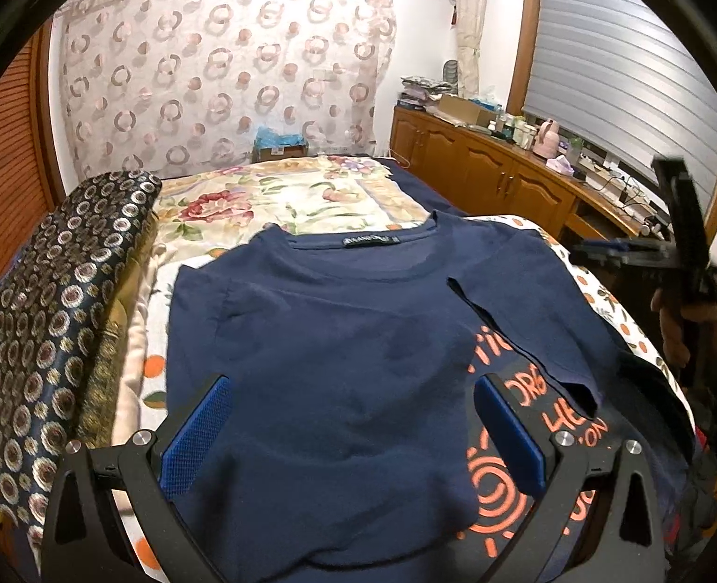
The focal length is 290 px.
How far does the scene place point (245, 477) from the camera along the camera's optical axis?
0.121 meters

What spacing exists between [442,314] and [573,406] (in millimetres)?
138

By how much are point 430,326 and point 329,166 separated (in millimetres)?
1131

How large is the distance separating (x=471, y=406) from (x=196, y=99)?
6.313ft

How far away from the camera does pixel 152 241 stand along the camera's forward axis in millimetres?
225

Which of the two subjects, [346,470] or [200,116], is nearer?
[346,470]

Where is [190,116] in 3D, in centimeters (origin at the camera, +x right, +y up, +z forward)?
(-99.4, 106.1, 129.8)

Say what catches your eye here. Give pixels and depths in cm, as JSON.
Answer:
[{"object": "bed", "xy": [340, 202], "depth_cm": 93.3}, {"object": "navy T-shirt", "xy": [340, 338], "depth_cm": 19.6}]

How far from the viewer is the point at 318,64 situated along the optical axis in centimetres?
140.6

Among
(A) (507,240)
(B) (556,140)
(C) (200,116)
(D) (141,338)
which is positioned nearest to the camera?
(D) (141,338)

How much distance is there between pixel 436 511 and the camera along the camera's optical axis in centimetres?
11.5

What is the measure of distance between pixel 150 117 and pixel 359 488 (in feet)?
6.491

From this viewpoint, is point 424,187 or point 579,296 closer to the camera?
point 579,296

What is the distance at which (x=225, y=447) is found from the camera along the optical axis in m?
0.131

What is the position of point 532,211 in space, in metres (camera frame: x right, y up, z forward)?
(0.814, 0.377, 1.148)

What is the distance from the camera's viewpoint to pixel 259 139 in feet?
5.106

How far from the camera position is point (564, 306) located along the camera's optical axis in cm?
22.8

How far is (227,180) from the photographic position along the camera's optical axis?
990mm
